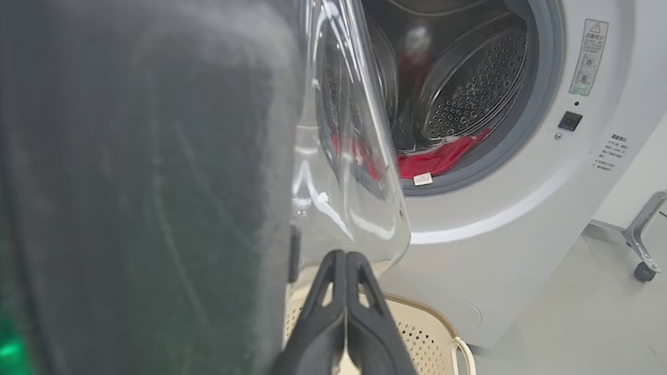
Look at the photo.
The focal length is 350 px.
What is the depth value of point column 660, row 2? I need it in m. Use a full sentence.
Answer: In this image, the depth of point column 660, row 2 is roughly 0.347 meters.
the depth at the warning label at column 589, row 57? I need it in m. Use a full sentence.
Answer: The warning label at column 589, row 57 sits 0.400 meters from the camera.
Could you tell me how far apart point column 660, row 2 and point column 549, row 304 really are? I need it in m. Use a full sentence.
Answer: The real-world distance between point column 660, row 2 and point column 549, row 304 is approximately 0.708 meters.
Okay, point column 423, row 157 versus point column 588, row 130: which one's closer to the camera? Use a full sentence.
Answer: Between point column 423, row 157 and point column 588, row 130, the one that comes first in depth is point column 588, row 130.
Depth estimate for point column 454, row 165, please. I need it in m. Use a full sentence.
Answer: The camera is separated from point column 454, row 165 by 0.504 meters.
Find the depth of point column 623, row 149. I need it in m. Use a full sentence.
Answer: Measured from the camera, point column 623, row 149 is 0.418 meters away.
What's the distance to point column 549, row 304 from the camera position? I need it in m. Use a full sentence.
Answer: Point column 549, row 304 has a depth from the camera of 0.818 meters.
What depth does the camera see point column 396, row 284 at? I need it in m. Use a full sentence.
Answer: Point column 396, row 284 has a depth from the camera of 0.590 meters.
